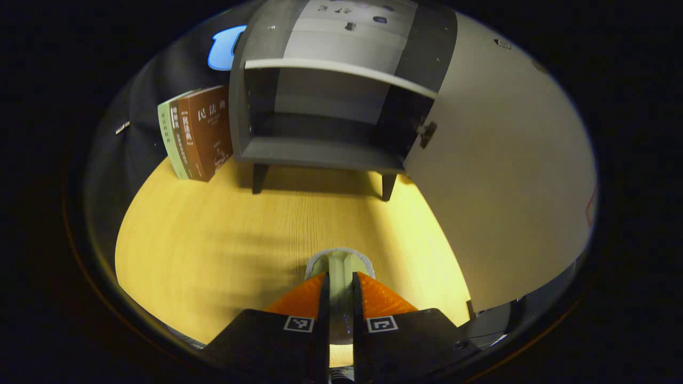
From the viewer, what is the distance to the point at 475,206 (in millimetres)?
176

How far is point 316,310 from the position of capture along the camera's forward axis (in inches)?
3.04

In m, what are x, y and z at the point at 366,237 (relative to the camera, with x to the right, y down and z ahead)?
(0.055, 0.101, 0.340)

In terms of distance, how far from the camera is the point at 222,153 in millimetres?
398

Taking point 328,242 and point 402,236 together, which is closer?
point 328,242

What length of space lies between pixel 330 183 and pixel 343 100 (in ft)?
1.059

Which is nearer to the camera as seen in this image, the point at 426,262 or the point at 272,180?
the point at 426,262

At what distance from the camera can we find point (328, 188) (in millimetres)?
431

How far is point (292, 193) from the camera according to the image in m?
0.390

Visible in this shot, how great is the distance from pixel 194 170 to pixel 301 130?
0.310 m

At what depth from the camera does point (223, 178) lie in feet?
1.228

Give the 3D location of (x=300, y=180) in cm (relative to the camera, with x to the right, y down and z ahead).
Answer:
(-10.1, -4.1, 43.0)

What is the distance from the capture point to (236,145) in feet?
0.824

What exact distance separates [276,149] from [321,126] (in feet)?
0.612

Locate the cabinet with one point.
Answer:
[320, 133]

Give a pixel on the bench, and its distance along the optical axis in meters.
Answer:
(213, 245), 0.244 meters

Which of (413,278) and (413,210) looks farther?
(413,210)

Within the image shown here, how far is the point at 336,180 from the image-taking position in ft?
1.511

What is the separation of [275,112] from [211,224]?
421 millimetres
